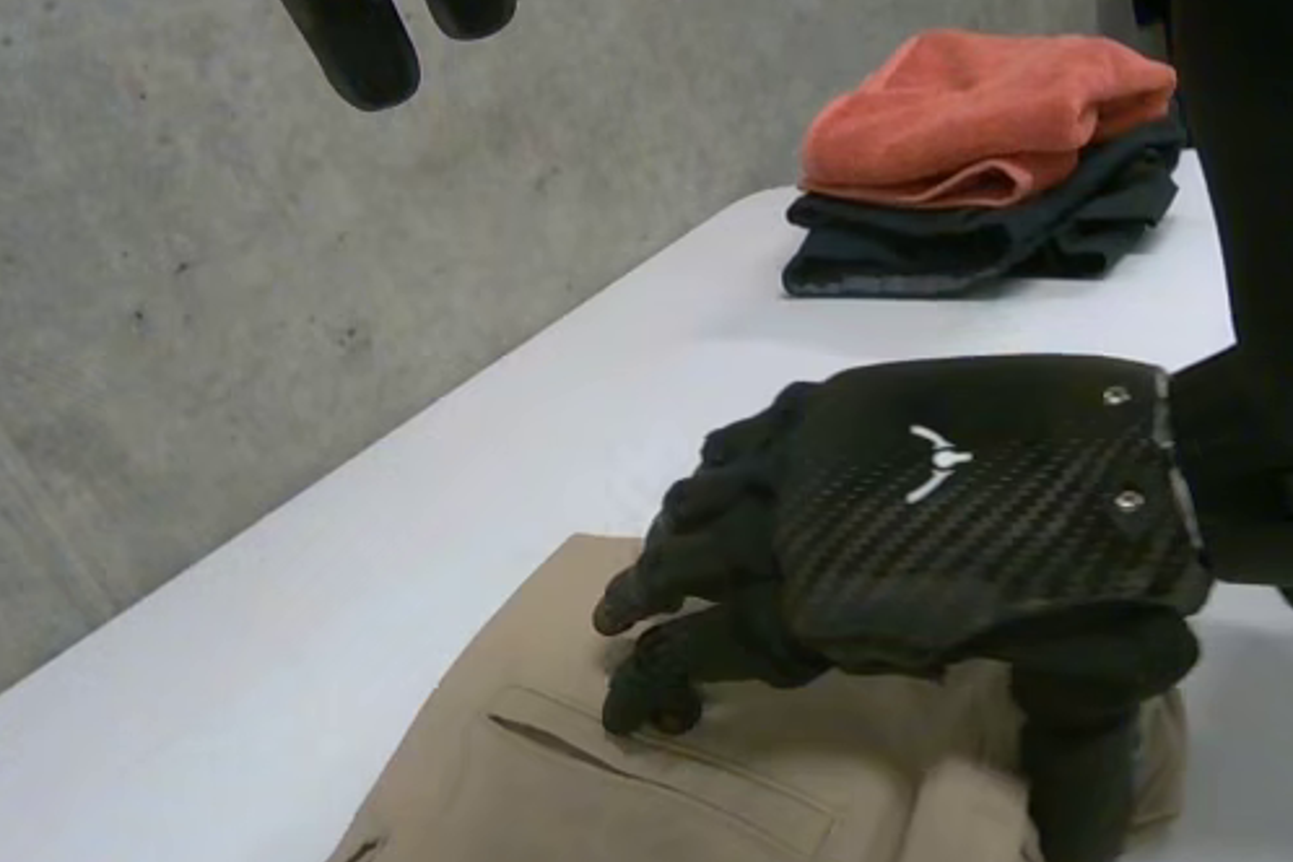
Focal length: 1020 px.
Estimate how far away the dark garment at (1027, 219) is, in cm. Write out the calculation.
Physical span: about 25.3 cm
Edge pixels: (784, 270), (1176, 189)
Apparent span = sqrt((1176 - 784)^2 + (270 - 189)^2) = 400 px
Distance = focal length * physical span / apparent span = 1020 * 25.3 / 400 = 64.5 cm
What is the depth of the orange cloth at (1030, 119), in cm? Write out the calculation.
Physical span: about 21.9 cm
Edge pixels: (819, 119), (1159, 119)
Apparent span = 1159 - 819 = 340 px
Distance = focal length * physical span / apparent span = 1020 * 21.9 / 340 = 65.7 cm
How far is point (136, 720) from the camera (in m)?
0.49
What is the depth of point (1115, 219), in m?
0.60
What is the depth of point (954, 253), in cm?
63.0
